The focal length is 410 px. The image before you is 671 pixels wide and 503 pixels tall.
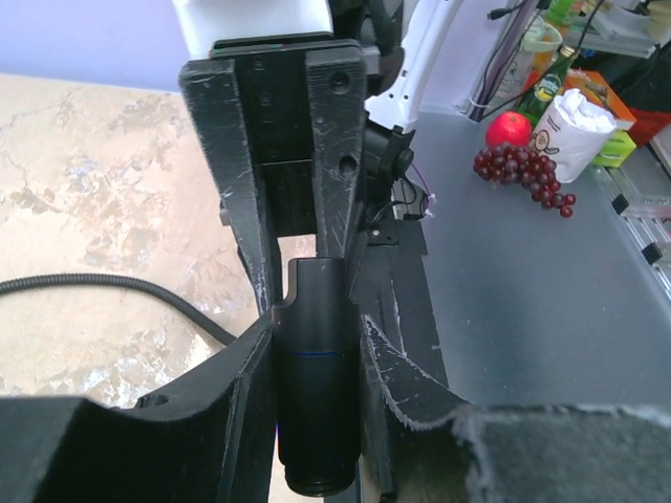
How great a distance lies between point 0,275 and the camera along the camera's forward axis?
0.48m

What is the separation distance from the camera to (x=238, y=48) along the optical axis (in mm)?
160

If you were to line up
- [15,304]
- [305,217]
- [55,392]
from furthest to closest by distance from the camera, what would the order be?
1. [15,304]
2. [55,392]
3. [305,217]

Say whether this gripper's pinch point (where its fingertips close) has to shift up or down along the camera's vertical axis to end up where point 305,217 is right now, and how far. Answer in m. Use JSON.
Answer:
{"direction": "up", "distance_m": 0.044}

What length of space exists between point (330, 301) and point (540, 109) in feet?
2.56

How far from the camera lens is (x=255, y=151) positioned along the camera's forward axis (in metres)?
0.18

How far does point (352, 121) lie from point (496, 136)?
0.66 m

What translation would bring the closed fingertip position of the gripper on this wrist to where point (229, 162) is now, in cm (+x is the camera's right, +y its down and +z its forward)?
(-3.7, -6.1, 1.6)

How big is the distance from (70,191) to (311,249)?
13.74 inches

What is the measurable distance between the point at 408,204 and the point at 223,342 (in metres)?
0.34

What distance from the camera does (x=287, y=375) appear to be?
109 mm

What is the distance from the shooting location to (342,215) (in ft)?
0.55

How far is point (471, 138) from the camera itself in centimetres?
79.6

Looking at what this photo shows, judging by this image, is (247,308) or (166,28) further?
(166,28)

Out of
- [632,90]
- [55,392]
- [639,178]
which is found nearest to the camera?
[55,392]

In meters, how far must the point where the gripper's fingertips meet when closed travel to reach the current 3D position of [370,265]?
0.42

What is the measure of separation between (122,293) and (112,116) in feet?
1.16

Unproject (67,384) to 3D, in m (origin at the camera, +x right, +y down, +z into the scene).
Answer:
(-0.284, 0.134, 0.418)

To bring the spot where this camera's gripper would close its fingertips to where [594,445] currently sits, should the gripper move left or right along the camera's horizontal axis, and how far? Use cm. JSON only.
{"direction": "right", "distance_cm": 2.8}

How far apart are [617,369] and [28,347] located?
2.313ft

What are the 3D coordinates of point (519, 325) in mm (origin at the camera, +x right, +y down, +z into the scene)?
(238, 95, 547)

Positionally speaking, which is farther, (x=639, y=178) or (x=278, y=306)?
(x=639, y=178)

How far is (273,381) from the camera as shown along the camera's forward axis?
109 millimetres

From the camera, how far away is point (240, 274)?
0.53 meters

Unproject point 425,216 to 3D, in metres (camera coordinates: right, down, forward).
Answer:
(0.130, -0.060, 0.643)

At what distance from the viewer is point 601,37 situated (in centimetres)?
114.0

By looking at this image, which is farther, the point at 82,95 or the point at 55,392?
the point at 82,95
